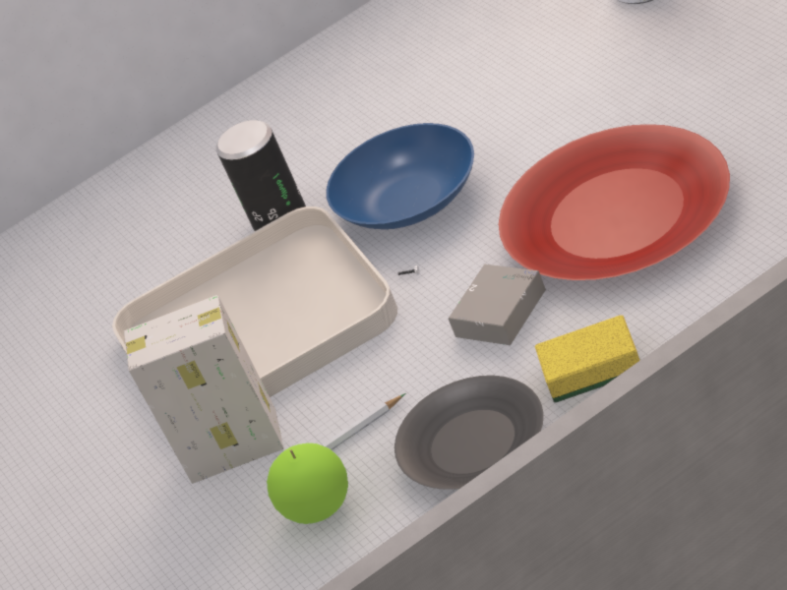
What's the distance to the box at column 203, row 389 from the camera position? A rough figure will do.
~1.9m
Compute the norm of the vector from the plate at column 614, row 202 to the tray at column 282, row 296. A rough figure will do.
~0.4m
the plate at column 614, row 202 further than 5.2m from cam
No
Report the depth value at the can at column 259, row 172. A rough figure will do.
~2.2m
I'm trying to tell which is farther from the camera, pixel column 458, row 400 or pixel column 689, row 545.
Pixel column 458, row 400
